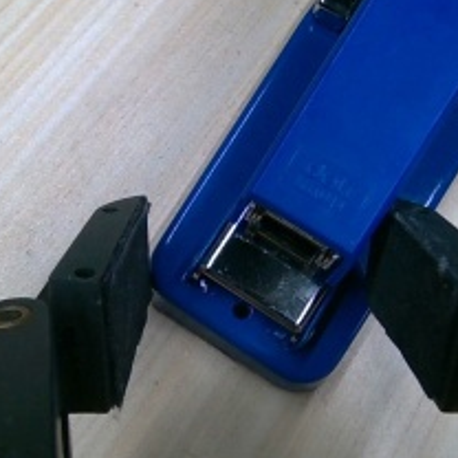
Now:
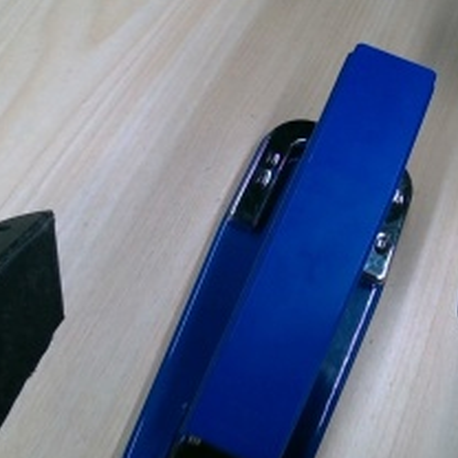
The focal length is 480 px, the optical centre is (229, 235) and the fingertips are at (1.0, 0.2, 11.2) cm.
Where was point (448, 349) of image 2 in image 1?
out of view
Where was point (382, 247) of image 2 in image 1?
out of view
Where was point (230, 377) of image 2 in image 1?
[315, 131]
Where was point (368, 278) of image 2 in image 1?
out of view
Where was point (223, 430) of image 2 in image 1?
[302, 190]
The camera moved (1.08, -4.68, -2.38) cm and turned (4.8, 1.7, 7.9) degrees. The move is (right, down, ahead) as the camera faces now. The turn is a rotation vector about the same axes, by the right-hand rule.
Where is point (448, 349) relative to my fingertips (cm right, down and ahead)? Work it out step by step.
Same point in image 1: out of view, so can't triangulate
Estimated depth ≈ 15.8 cm
Right of the camera = (x - centre x) · depth / focal length = (448 - 229) · 15.8 / 480 = 7.2 cm
Down from the camera = (y - centre y) · depth / focal length = (349 - 235) · 15.8 / 480 = 3.8 cm
Offset = (right, down, depth) - fingertips = (7.2, 3.8, 15.8) - (1.0, 0.2, 11.2) = (6.2, 3.6, 4.6) cm
Is that point where the fingertips would close? no
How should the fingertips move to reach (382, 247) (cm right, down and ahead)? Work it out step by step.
Same point in image 1: out of view, so can't triangulate
Estimated depth ≈ 15.1 cm
Right of the camera = (x - centre x) · depth / focal length = (382 - 229) · 15.1 / 480 = 4.8 cm
Down from the camera = (y - centre y) · depth / focal length = (247 - 235) · 15.1 / 480 = 0.4 cm
Offset = (right, down, depth) - fingertips = (4.8, 0.4, 15.1) - (1.0, 0.2, 11.2) = (3.8, 0.2, 3.9) cm
Is that point where the fingertips would close? no
